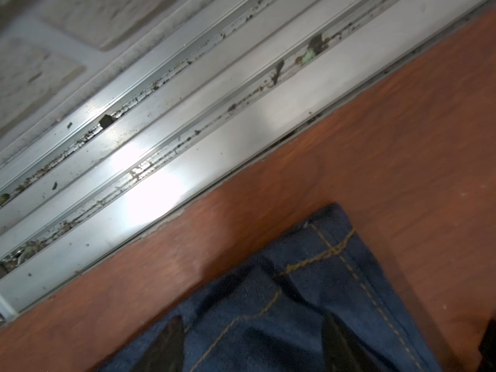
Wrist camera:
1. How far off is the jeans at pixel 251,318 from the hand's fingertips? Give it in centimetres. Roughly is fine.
1 centimetre
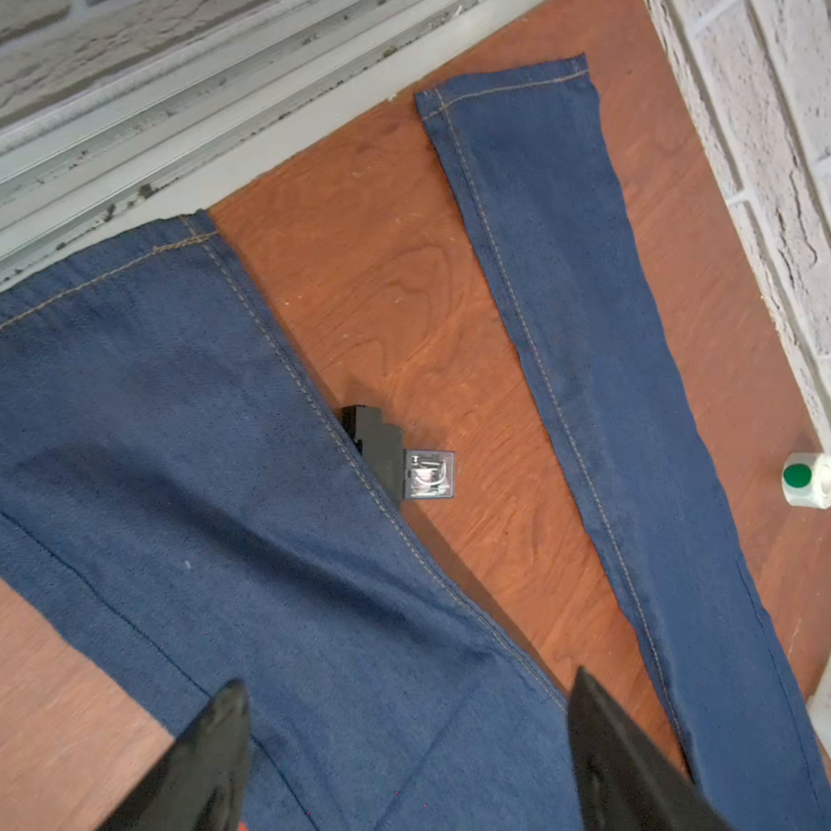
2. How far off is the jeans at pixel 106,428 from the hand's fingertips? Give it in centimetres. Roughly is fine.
19 centimetres
